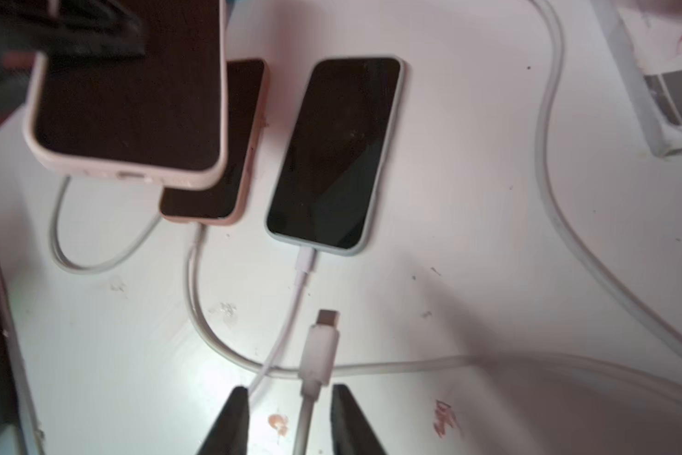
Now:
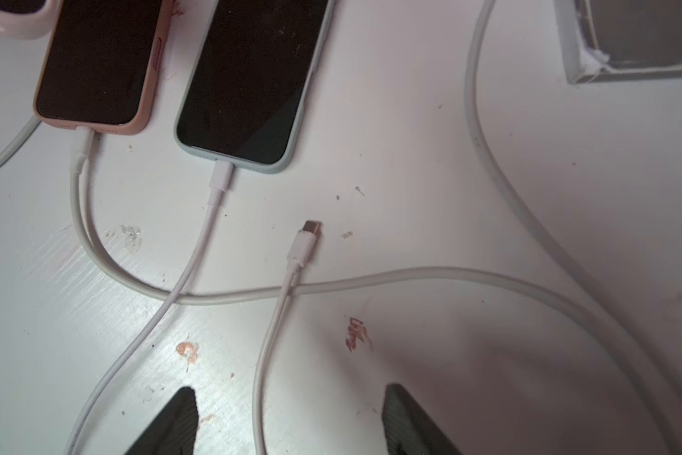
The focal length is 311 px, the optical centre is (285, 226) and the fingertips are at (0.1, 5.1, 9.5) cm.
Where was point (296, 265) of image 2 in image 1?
[377, 343]
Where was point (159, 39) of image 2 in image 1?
[252, 149]
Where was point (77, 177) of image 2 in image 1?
[188, 262]
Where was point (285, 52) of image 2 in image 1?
[357, 151]
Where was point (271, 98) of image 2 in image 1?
[346, 191]
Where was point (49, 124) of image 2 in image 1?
[168, 220]
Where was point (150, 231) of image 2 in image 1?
[244, 308]
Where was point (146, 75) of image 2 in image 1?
[241, 178]
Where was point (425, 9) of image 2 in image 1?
[485, 99]
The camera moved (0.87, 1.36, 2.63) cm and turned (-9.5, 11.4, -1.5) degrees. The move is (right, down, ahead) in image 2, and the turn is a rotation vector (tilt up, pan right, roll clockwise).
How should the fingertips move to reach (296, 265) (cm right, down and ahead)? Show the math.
Match in image 1: (377, 343)
Lens distortion: small, but non-square pixels can throw off triangulation
Estimated depth ≈ 17.2 cm
Right of the camera ≈ 0.6 cm
Down from the camera ≈ 2.0 cm
From the fingertips = (right, down, depth) − fingertips = (0.6, 2.0, 17.2) − (0.1, 5.1, 9.5) = (0.5, -3.1, 7.7) cm
Would the fingertips close on that exact spot? no
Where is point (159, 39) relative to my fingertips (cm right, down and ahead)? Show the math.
Match in image 1: (252, 149)
Lens distortion: small, but non-square pixels can throw off triangulation
Estimated depth ≈ 20.6 cm
Right of the camera ≈ -8.3 cm
Down from the camera ≈ -11.5 cm
From the fingertips = (right, down, depth) − fingertips = (-8.3, -11.5, 20.6) − (0.1, 5.1, 9.5) = (-8.4, -16.6, 11.1) cm
Would the fingertips close on that exact spot? no
